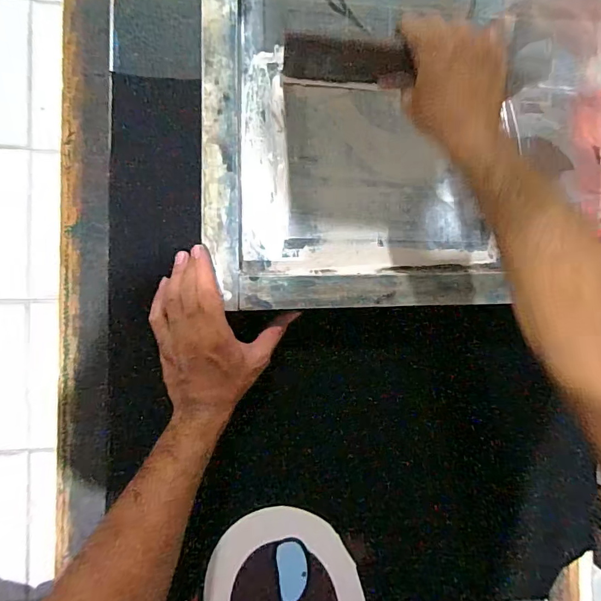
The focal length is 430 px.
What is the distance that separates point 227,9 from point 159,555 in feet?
1.607

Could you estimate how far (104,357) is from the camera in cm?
46.9

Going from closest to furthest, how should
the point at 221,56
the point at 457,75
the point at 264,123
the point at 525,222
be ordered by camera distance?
the point at 525,222, the point at 457,75, the point at 221,56, the point at 264,123

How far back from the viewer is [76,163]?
44.7 cm

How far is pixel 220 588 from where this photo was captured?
50.0 cm

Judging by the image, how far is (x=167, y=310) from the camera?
0.438m

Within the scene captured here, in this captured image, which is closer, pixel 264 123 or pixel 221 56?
pixel 221 56

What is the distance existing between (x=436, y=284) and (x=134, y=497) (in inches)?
13.44

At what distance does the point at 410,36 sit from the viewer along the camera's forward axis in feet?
1.108

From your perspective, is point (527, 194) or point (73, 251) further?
point (73, 251)

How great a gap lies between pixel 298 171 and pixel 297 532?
400mm

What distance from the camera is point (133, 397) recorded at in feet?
1.546

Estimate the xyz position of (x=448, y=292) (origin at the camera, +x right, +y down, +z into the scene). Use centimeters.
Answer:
(16.5, -1.2, 46.0)

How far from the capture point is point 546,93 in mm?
466

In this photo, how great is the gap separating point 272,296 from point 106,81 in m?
0.285

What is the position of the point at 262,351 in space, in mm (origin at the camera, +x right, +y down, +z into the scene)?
(-37, 49, 451)

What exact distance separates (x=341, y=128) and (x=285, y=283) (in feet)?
0.614

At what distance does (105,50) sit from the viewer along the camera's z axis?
43.7 centimetres

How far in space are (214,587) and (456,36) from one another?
596 mm

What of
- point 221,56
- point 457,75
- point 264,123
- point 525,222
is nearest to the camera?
point 525,222

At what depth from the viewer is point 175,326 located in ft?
1.427

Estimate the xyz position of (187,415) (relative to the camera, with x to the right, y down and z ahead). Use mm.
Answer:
(-104, 106, 426)
